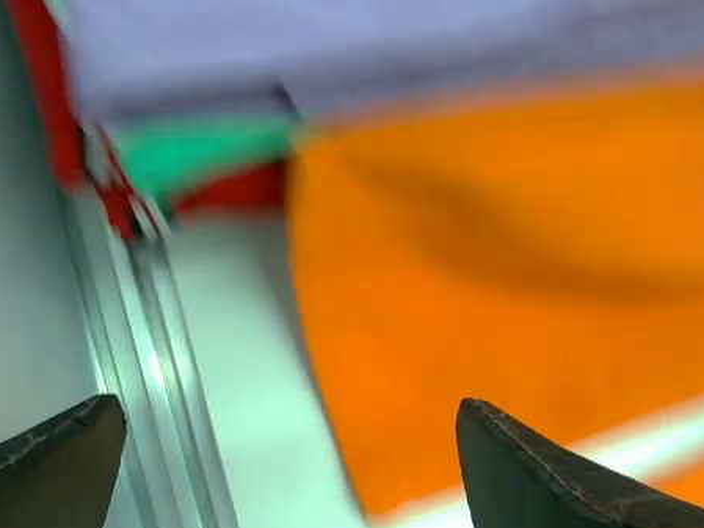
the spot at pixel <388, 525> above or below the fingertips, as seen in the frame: below
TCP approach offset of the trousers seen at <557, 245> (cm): 15.0
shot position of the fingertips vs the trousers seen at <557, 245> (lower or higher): lower
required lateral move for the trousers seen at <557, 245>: right
